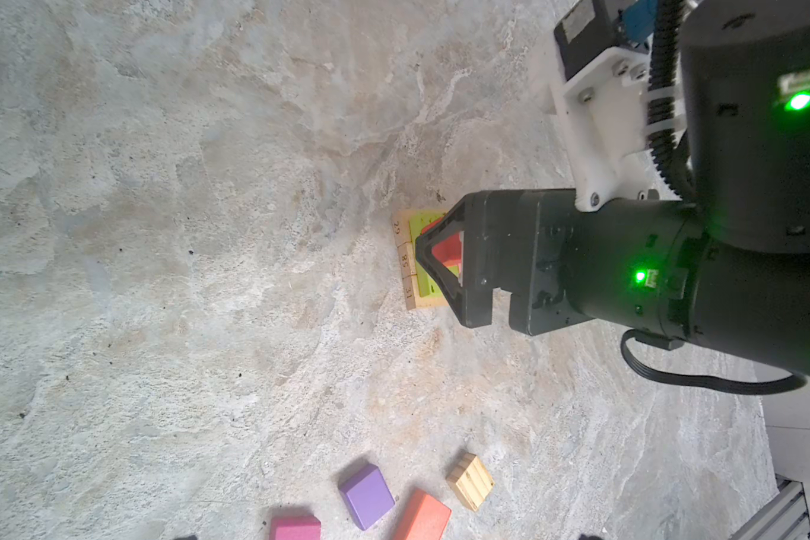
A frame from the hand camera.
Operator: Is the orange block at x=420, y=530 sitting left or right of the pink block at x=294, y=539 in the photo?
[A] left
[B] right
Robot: [B]
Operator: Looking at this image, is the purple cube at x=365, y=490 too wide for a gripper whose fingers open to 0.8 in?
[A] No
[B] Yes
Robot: [B]
